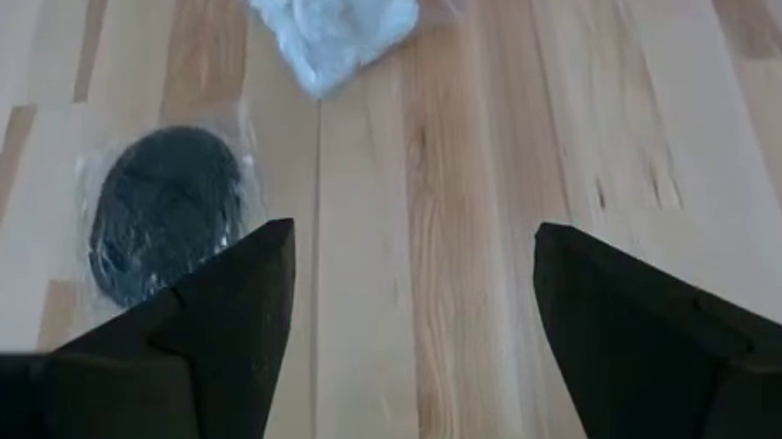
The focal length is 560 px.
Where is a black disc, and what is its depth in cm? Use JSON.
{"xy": [166, 220], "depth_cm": 27.5}
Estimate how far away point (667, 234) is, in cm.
26.1
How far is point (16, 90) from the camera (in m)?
0.323
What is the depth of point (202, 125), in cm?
30.3
